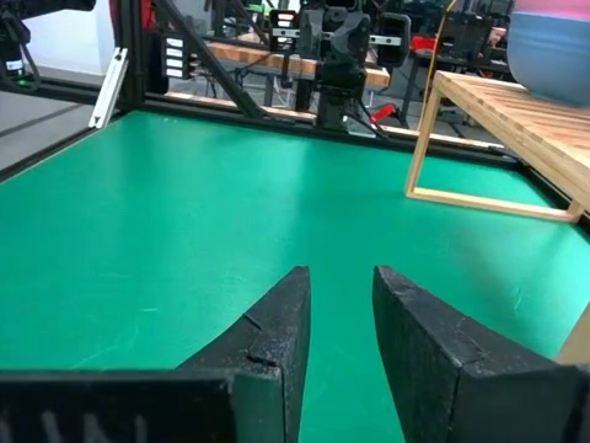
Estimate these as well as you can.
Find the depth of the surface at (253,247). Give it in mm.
388 millimetres
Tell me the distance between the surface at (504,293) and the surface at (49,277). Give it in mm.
396 millimetres
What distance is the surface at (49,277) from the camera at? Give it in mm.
318 millimetres
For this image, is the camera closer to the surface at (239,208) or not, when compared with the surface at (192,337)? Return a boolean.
false
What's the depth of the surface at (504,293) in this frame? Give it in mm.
371 millimetres
